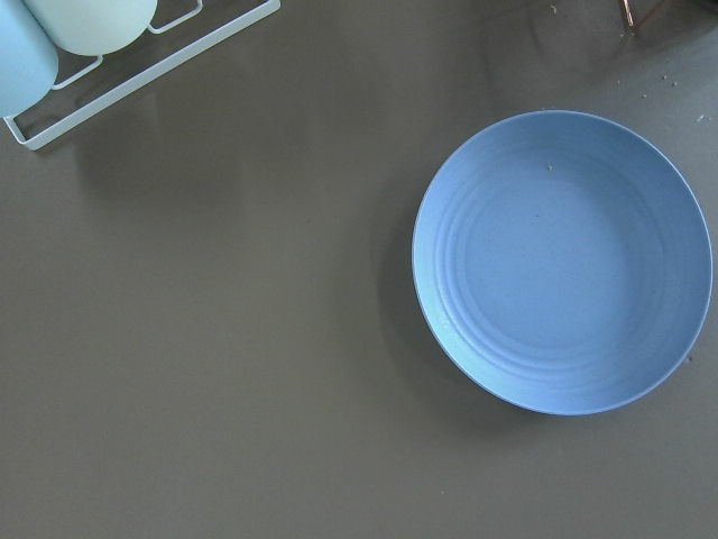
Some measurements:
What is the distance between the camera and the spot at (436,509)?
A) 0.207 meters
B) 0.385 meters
B)
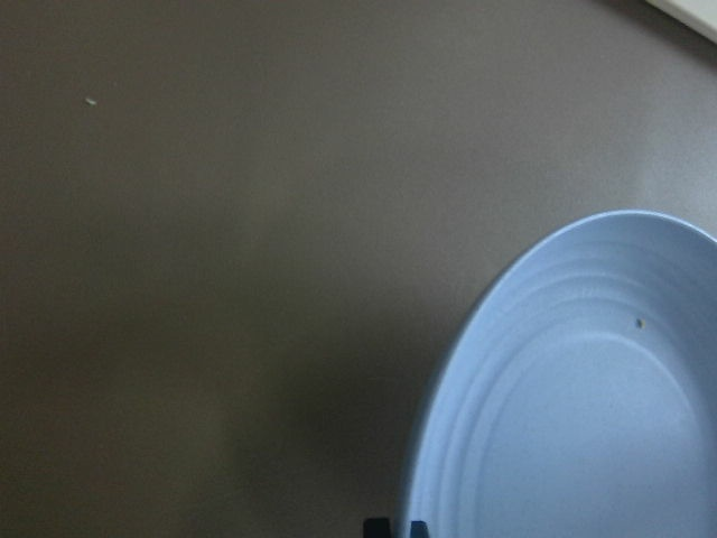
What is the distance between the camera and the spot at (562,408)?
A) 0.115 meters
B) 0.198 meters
B)
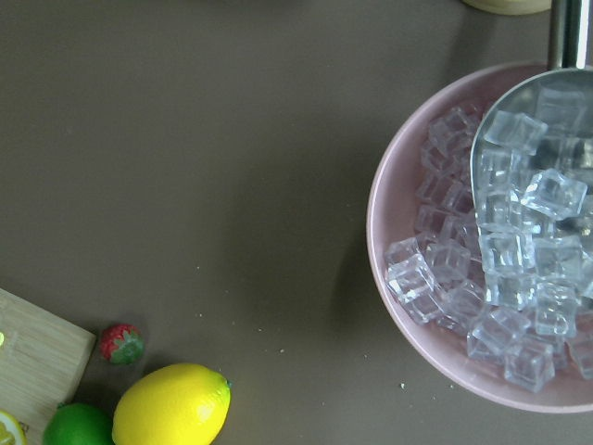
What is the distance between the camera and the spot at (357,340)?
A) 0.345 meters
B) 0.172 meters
A)
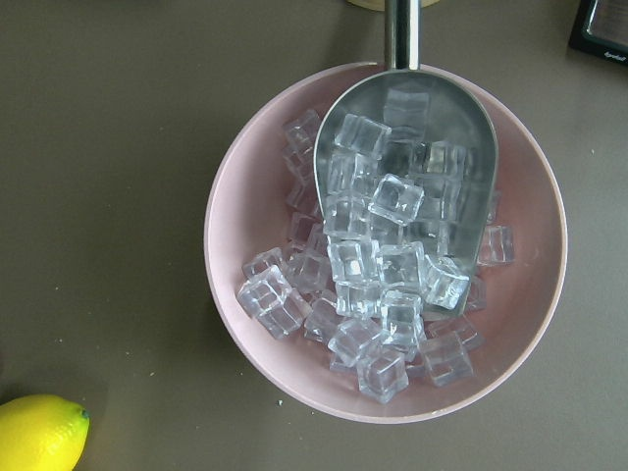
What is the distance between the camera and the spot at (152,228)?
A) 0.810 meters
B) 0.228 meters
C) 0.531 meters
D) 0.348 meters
D)
